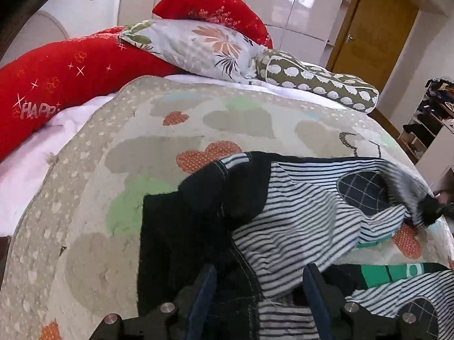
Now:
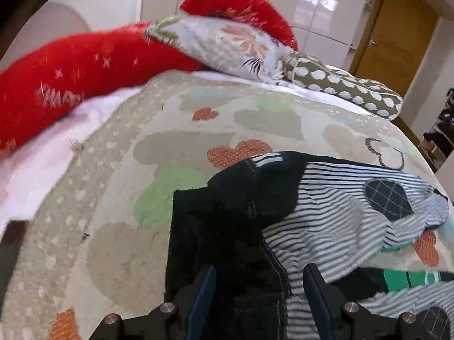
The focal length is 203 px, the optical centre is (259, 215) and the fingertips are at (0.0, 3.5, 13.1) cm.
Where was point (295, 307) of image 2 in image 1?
[267, 310]
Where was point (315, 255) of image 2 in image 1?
[285, 255]
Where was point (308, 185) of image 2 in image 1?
[280, 183]
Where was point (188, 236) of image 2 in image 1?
[157, 243]
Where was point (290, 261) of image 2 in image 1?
[260, 263]
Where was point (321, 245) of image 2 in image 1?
[292, 244]
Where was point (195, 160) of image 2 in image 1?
[165, 166]
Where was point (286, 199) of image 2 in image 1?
[254, 200]
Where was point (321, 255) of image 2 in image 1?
[292, 255]
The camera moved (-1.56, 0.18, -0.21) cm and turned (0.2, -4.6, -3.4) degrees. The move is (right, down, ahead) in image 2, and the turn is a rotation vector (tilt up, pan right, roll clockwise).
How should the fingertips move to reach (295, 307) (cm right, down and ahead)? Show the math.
Match in image 1: (267, 310)
Lens distortion: too large to triangulate
Depth by eye: about 14.8 cm
Right of the camera: about 2.8 cm
Down from the camera: about 7.4 cm
Offset = (right, down, depth) - fingertips = (2.8, 7.4, 14.8) - (0.0, 3.5, 13.1) = (2.8, 3.9, 1.7) cm
Between the fingers? no
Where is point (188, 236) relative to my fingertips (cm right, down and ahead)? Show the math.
Match in image 1: (157, 243)
Lens distortion: too large to triangulate
Depth by eye: about 15.4 cm
Right of the camera: about -5.7 cm
Down from the camera: about 1.7 cm
Offset = (right, down, depth) - fingertips = (-5.7, 1.7, 15.4) - (0.0, 3.5, 13.1) = (-5.7, -1.8, 2.3) cm
Between the fingers? no
